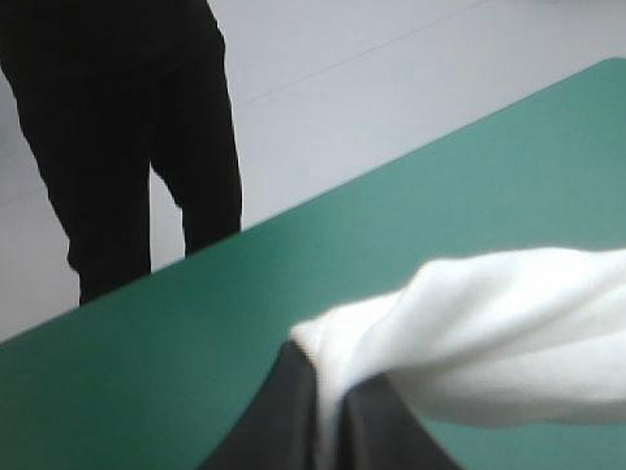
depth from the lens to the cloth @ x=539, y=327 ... 12 cm
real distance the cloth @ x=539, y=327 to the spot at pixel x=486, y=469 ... 48 cm
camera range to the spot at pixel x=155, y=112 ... 115 cm
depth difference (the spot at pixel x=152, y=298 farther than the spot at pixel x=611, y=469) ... 25 cm
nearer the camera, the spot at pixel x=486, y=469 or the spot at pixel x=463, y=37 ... The spot at pixel x=486, y=469
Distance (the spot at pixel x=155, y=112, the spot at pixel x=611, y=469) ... 91 cm
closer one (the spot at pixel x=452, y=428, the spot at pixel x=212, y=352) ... The spot at pixel x=452, y=428
